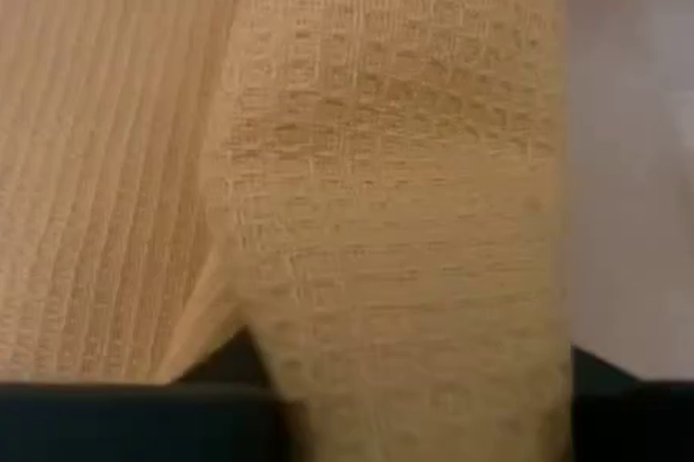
I need to move sideways to line up with the cloth at pixel x=55, y=44, and the move is 7.0 cm left.
The cloth at pixel x=55, y=44 lies ahead of the gripper tips, along the gripper axis, by 2.0 cm.
To bring the jaws onto the cloth at pixel x=55, y=44 vertically in the wrist view, the gripper should travel 5.0 cm up.
